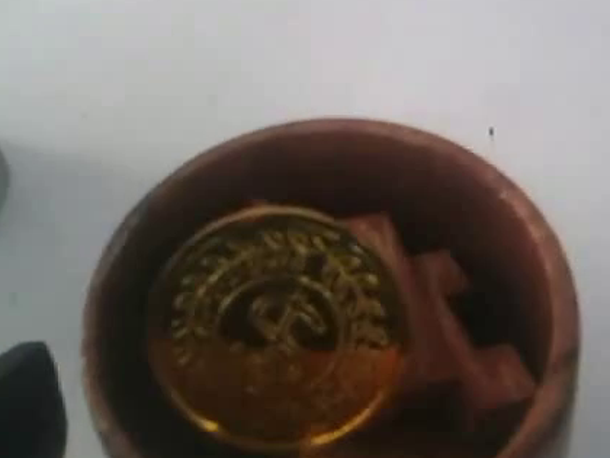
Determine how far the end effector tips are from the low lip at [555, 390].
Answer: 1.6 inches
